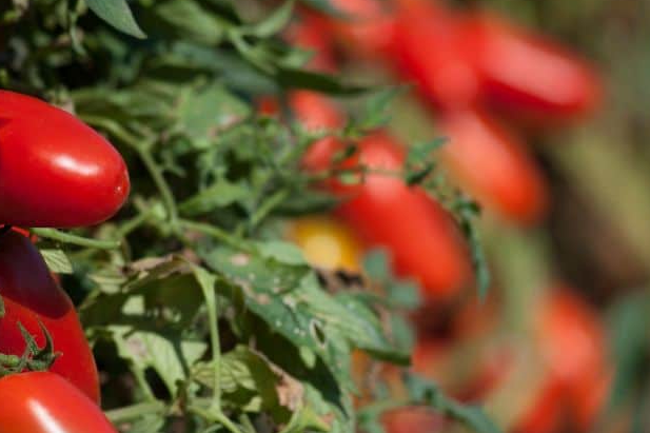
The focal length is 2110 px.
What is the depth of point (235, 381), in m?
0.653
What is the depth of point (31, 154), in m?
0.599
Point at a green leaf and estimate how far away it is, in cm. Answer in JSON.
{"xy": [110, 0], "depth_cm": 63.0}
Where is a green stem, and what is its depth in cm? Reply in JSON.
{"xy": [74, 239], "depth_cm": 63.8}
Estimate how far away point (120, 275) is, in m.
0.671
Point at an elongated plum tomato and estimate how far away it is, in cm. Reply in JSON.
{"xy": [14, 159], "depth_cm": 59.8}
